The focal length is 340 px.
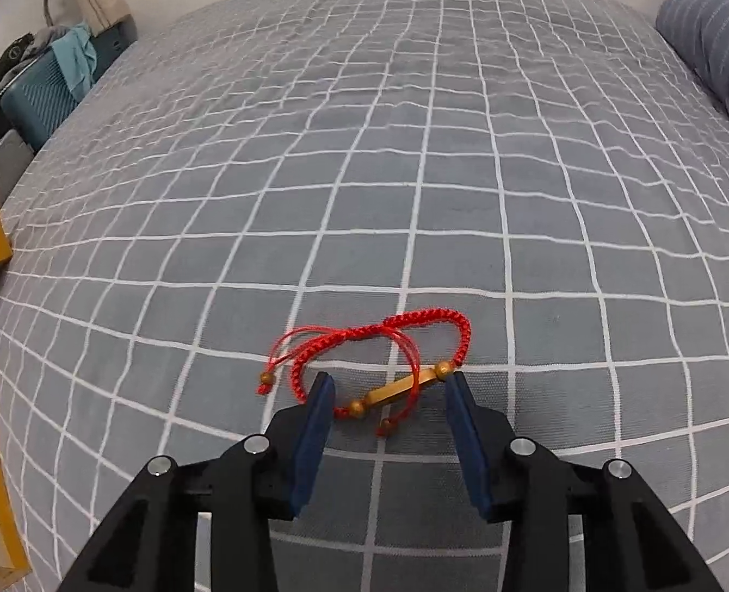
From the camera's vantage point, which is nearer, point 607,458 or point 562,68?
point 607,458

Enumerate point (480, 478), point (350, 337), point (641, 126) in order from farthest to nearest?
point (641, 126) > point (350, 337) > point (480, 478)

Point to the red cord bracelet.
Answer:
[423, 320]

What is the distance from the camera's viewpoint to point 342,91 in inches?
10.98

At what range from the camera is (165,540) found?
0.05m

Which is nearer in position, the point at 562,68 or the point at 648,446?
the point at 648,446

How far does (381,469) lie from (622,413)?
0.10 m

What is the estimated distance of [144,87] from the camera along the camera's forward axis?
0.46 metres

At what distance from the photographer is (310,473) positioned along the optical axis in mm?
79

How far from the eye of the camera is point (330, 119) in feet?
0.82

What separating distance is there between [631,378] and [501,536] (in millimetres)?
91

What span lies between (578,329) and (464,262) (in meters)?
0.07

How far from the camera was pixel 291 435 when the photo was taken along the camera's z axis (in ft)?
0.27

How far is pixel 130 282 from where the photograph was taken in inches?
7.29

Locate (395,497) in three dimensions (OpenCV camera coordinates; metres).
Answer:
(0.010, 0.074, 0.107)

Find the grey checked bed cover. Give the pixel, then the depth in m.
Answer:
(439, 190), 0.190 m

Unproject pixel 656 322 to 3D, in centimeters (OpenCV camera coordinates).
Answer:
(15.1, 1.3, 12.4)

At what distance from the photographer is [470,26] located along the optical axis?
36.6 centimetres

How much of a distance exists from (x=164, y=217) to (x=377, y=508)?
0.764 feet
